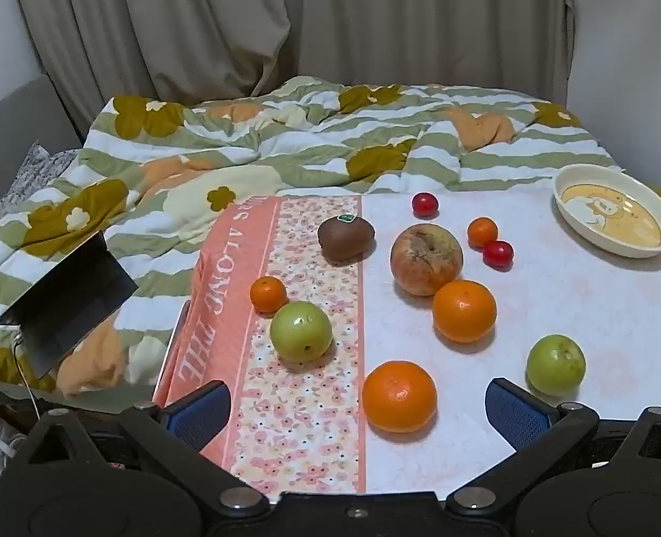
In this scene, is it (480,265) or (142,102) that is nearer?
(480,265)

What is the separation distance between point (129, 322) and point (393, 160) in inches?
26.45

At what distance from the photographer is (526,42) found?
4.241ft

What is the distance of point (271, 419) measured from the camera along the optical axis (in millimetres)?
314

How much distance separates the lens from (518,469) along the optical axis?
63 millimetres

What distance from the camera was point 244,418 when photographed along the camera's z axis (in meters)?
0.317

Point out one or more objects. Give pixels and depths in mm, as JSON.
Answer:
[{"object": "striped flowered quilt", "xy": [264, 147], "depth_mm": 1065}, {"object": "reddish apple", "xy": [426, 259], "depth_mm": 356}, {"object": "kiwi", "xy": [346, 238], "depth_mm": 426}, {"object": "cream dish", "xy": [615, 211], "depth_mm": 457}, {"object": "open dark laptop", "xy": [66, 303], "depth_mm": 730}]

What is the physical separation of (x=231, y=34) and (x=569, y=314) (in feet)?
4.536

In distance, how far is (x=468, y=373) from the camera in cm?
32.3

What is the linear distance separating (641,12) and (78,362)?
1.694 meters

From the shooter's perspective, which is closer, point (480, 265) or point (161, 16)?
point (480, 265)

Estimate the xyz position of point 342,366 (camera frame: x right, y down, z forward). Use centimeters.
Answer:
(1.0, 8.7, 34.6)

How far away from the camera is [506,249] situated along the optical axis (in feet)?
1.307

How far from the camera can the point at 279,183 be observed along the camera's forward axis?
90.5 cm

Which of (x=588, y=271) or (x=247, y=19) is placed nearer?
(x=588, y=271)

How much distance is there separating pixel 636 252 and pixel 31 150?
1733 millimetres

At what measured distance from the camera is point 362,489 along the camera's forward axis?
0.262 meters

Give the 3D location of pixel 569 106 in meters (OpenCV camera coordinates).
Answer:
(0.949, -0.676, 1.297)
